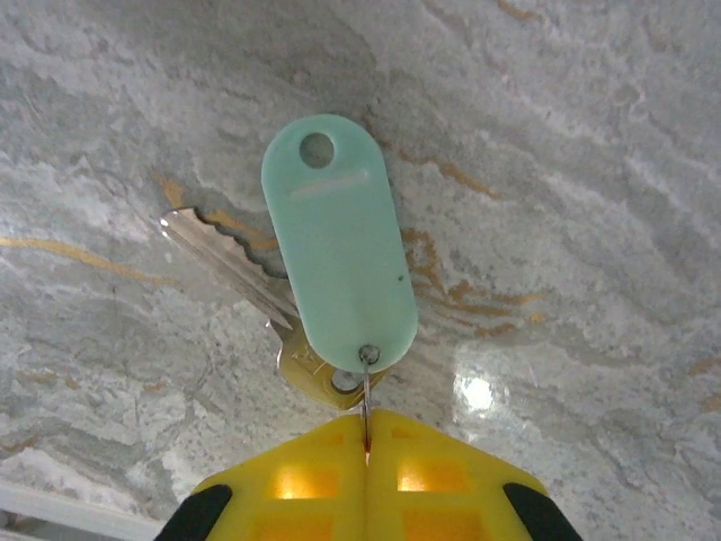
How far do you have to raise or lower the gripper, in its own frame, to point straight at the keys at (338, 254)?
up: 4.0 cm
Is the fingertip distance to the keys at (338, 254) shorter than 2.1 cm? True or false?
false
